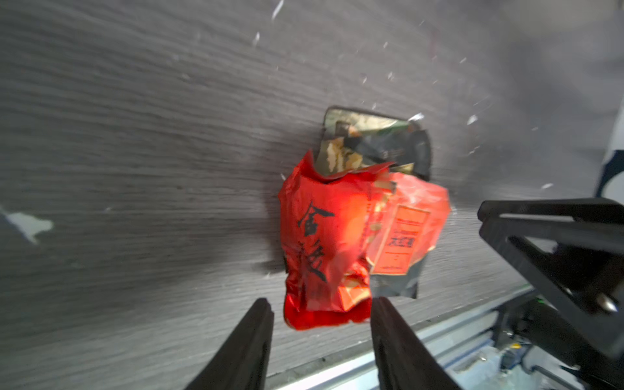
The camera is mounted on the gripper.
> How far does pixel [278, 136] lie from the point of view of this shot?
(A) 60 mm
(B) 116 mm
B
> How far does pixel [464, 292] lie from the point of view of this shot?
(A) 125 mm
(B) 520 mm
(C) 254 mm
C
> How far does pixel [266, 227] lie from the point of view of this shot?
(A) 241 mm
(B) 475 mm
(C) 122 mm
C
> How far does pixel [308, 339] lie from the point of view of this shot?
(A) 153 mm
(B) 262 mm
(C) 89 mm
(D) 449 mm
A
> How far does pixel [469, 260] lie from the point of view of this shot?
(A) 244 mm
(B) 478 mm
A
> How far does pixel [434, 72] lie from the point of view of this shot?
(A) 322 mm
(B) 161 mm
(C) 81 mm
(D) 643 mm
B
